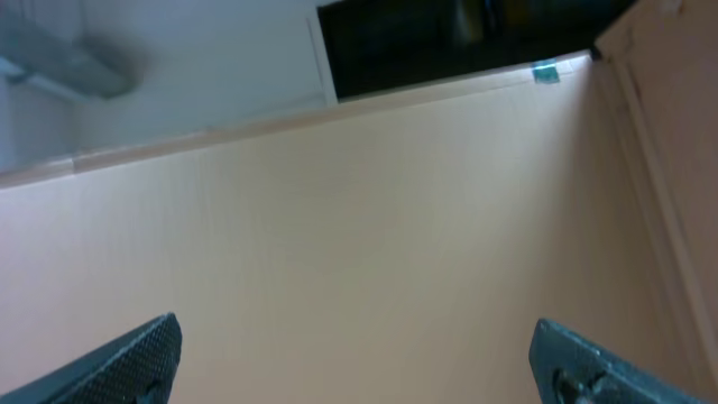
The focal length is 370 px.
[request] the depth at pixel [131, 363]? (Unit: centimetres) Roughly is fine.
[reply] 8
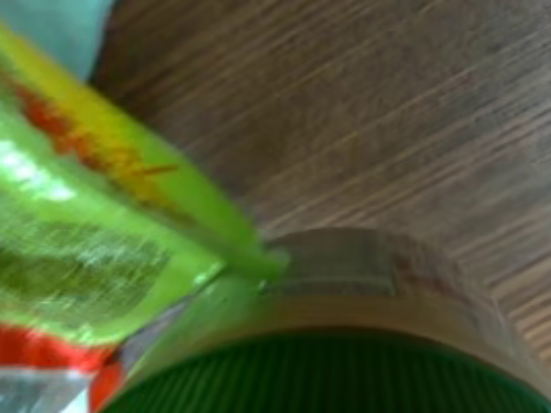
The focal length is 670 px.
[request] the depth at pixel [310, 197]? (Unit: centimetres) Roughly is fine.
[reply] 16
